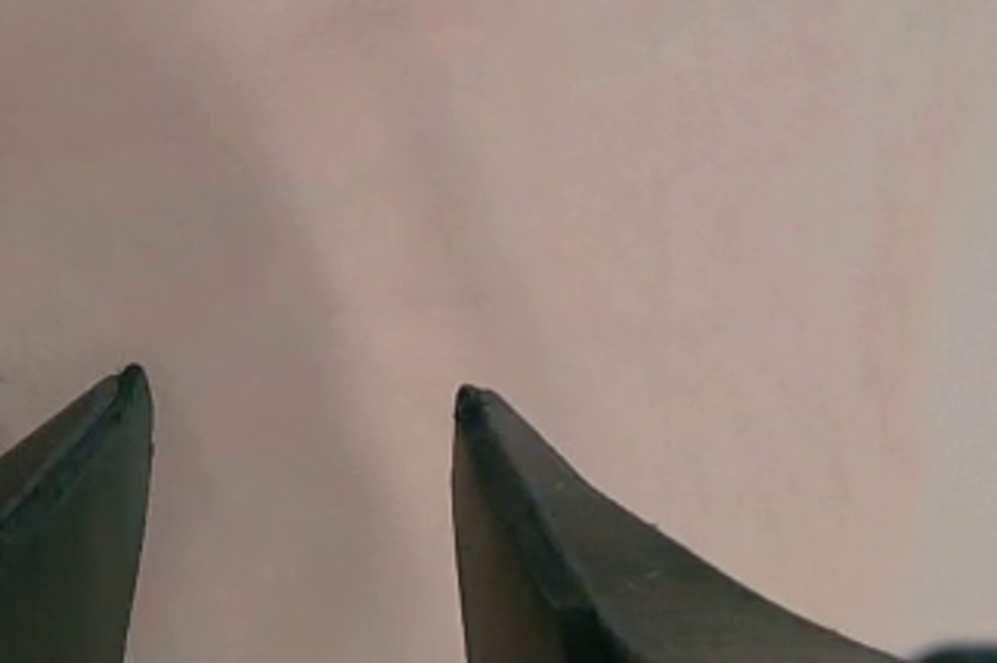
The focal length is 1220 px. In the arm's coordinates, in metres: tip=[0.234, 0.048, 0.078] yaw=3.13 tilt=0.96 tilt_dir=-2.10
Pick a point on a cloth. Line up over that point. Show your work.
Cloth: pixel (707, 63)
Spot straight below the gripper: (82, 336)
Offset right in the picture: about 0.152 m
Offset up in the picture: about 0.054 m
Picture right, in the arm's axes = (cos(yaw), sin(yaw)) = (cos(3.13), sin(3.13)) = (-1.000, 0.012)
Picture up, in the arm's axes = (-sin(yaw), cos(yaw)) = (-0.012, -1.000)
Move = offset right * picture right + offset up * picture up = 0.152 * (-1.000, 0.012) + 0.054 * (-0.012, -1.000) = (-0.153, -0.052) m
Target = tip + move = (0.234, 0.048) + (-0.153, -0.052) = (0.081, -0.004) m
Length of the move = sqrt((-0.153)^2 + (-0.052)^2) = 0.162 m
Already lined up (within 0.02 m)? 0.162 >= 0.02, so no
